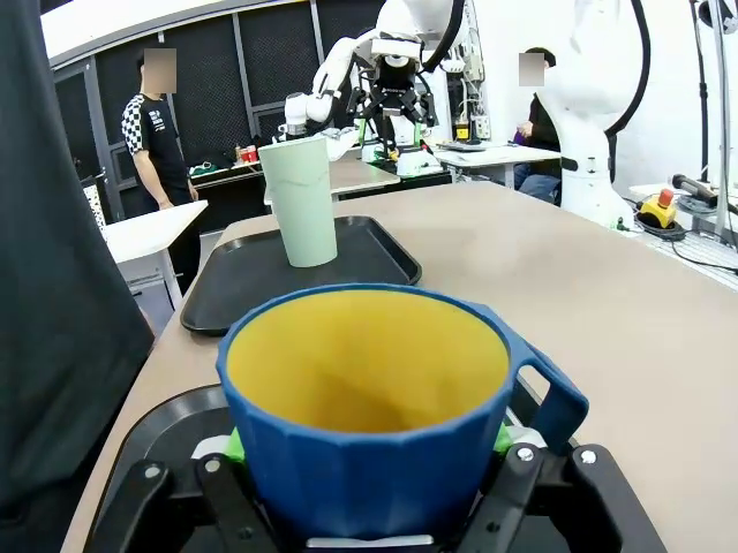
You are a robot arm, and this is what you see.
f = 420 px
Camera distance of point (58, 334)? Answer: 27.5 cm
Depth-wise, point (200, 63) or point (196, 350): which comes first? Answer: Point (196, 350)
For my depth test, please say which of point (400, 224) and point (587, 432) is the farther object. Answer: Point (400, 224)
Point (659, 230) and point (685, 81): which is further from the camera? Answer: Point (685, 81)
